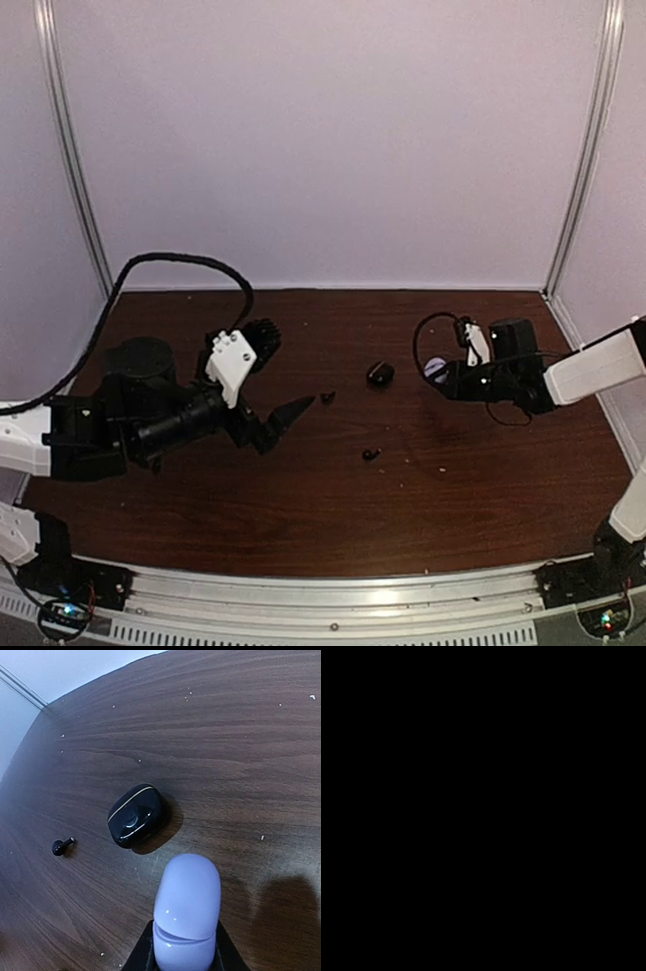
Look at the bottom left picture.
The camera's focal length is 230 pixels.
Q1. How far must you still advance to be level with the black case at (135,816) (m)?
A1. Close to 0.093 meters.

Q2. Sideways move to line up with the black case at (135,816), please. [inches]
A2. Maybe 1.4 inches to the left.

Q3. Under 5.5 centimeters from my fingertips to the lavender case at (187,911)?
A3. yes

